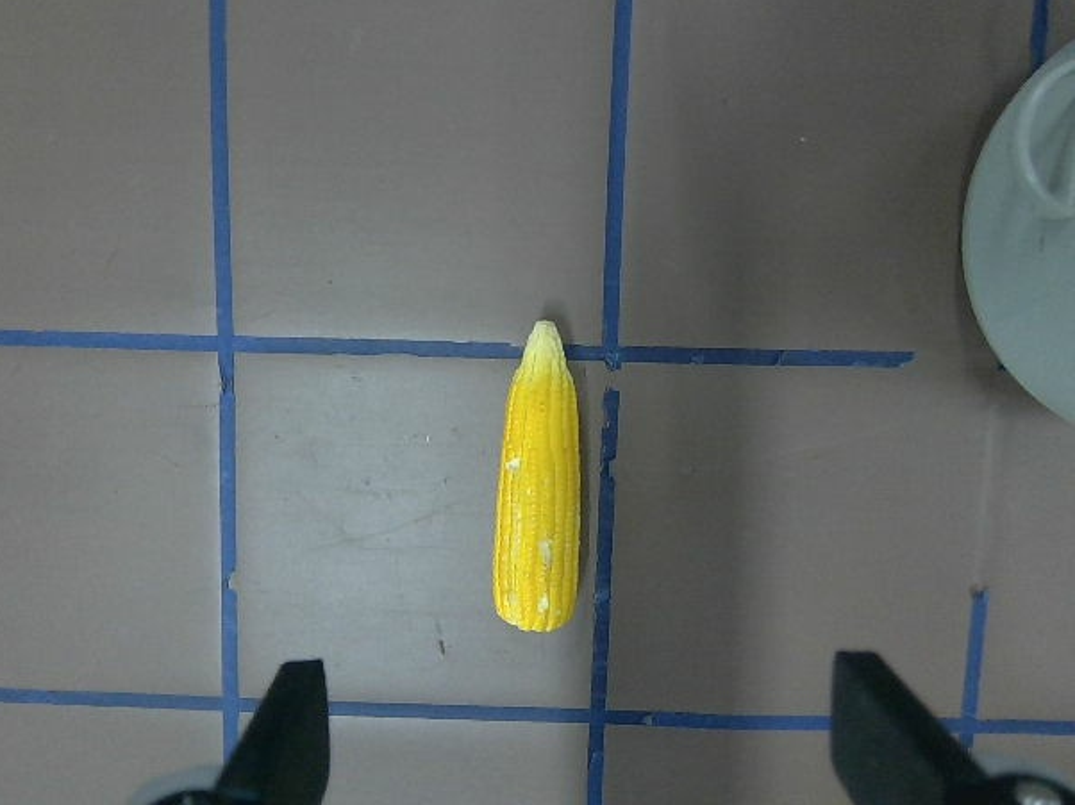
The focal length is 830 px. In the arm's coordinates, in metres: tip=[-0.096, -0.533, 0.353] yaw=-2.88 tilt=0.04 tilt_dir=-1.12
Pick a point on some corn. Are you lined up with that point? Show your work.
Corn: at (536, 500)
Spot straight below the gripper: (538, 438)
Gap right in the image ≈ -0.002 m
Gap up in the image ≈ -0.036 m
Image right, in the arm's axes = (cos(yaw), sin(yaw)) = (cos(-2.88), sin(-2.88)) = (-0.966, -0.259)
Image up, in the arm's axes = (-sin(yaw), cos(yaw)) = (0.259, -0.966)
Move = gap right · image right + gap up · image up = -0.002 · (-0.966, -0.259) + (-0.036) · (0.259, -0.966) = (-0.007, 0.035) m
Goal = tip + move = (-0.096, -0.533) + (-0.007, 0.035) = (-0.103, -0.498) m
Length of the move = √((-0.007)² + 0.035²) = 0.036 m
Lined up (within 0.02 m)? 0.036 ≥ 0.02, so no
